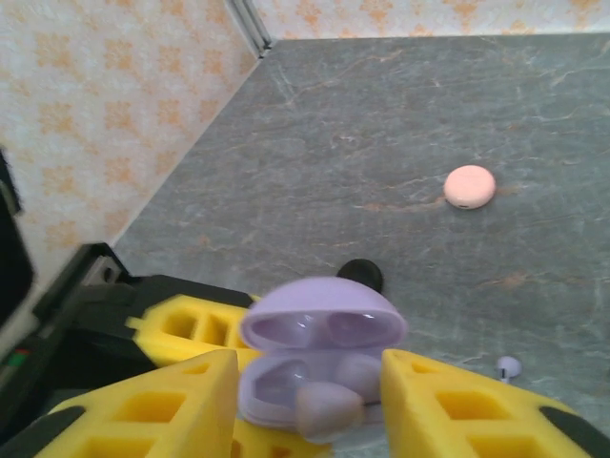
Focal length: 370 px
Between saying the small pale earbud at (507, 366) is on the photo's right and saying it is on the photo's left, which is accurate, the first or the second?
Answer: the first
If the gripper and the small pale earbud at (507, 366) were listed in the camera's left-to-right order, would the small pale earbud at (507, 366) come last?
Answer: yes
